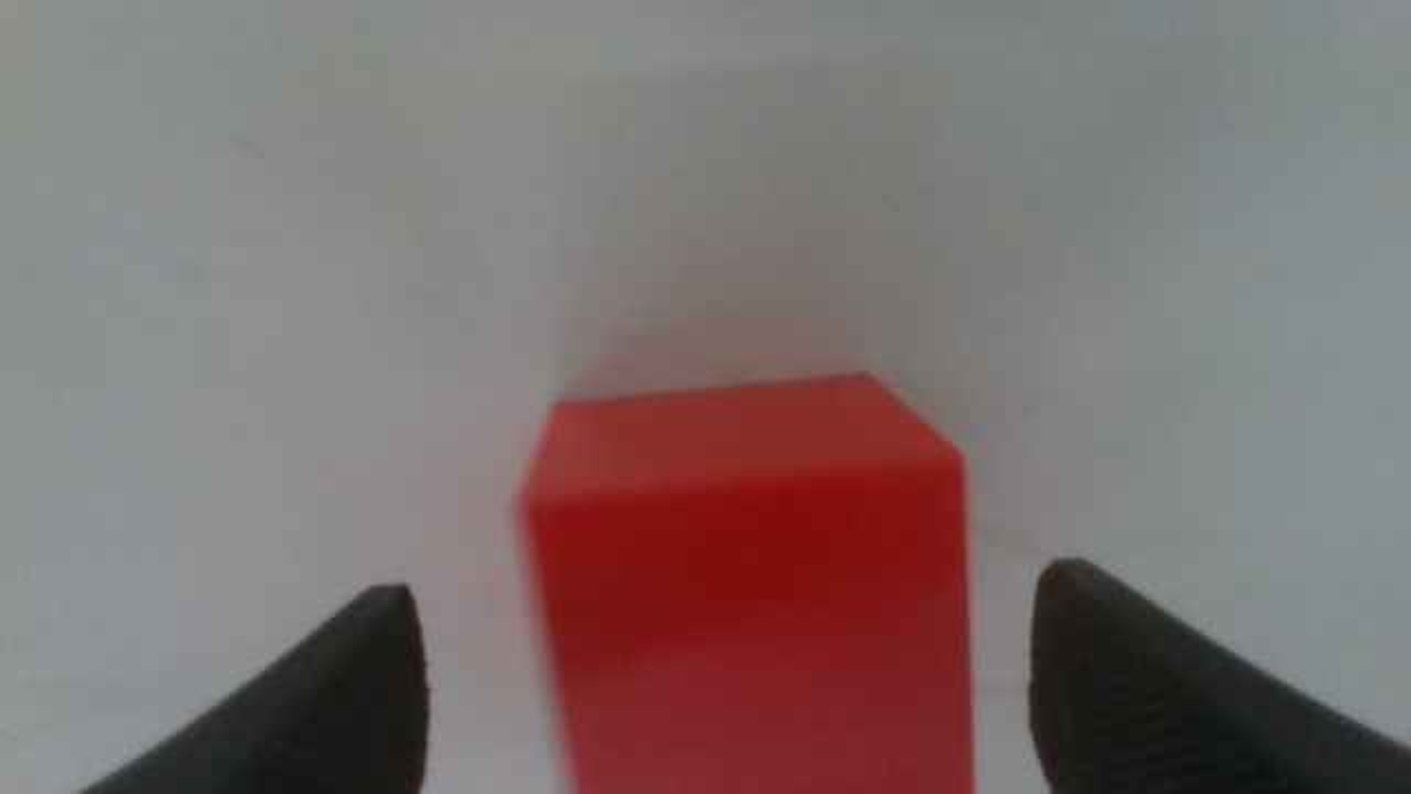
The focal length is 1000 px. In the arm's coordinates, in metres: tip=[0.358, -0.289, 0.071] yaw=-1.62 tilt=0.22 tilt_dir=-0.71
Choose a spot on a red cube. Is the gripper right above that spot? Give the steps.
Red cube: at (750, 585)
Going straight down, the gripper lands at: (735, 649)
Gap right in the image ≈ 0.003 m
Gap up in the image ≈ 0.008 m
Image right, in the arm's axes = (cos(yaw), sin(yaw)) = (cos(-1.62), sin(-1.62)) = (-0.049, -0.999)
Image up, in the arm's axes = (-sin(yaw), cos(yaw)) = (0.999, -0.049)
Move = gap right × image right + gap up × image up = 0.003 × (-0.049, -0.999) + 0.008 × (0.999, -0.049) = (0.008, -0.003) m
Goal = tip + move = (0.358, -0.289) + (0.008, -0.003) = (0.366, -0.292) m
Distance to move = √(0.008² + (-0.003)²) = 0.009 m
Lined up (within 0.02 m)? 0.009 < 0.02, so yes
